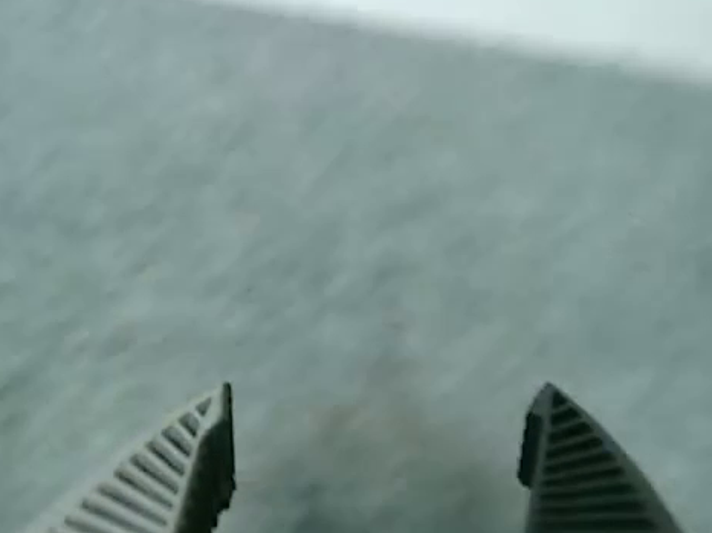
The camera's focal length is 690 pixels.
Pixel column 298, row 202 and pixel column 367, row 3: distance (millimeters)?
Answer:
That's roughly 196 mm.
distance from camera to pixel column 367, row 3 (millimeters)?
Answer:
Close to 454 mm.
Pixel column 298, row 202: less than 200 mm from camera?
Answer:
Nope.
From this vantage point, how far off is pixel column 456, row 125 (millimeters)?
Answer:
The depth is 395 mm.
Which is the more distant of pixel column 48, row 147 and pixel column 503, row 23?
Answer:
Farther: pixel column 503, row 23
